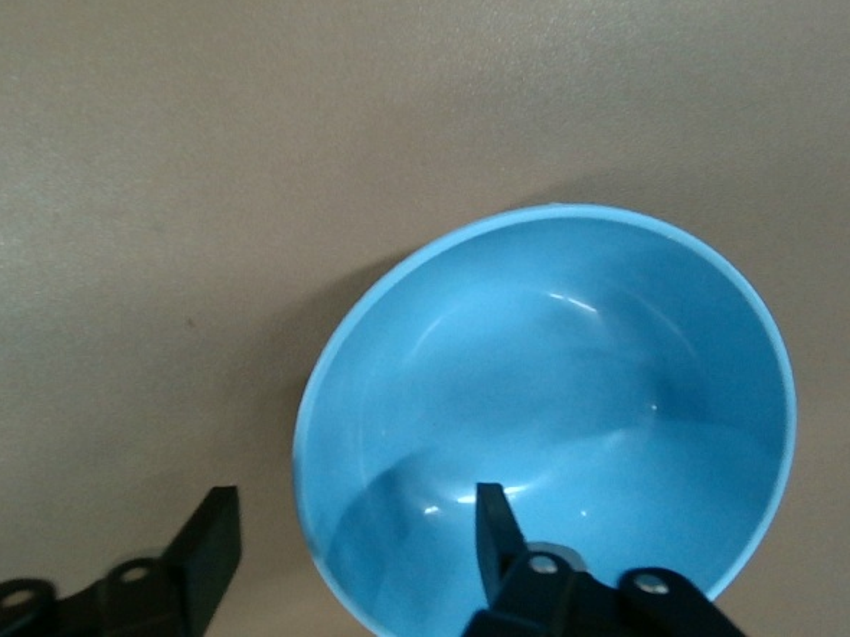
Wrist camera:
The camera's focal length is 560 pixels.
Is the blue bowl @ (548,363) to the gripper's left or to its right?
Right
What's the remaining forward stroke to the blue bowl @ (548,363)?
About 0.027 metres
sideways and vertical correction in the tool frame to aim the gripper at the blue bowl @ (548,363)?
Right 0.062 metres, then up 0.038 metres
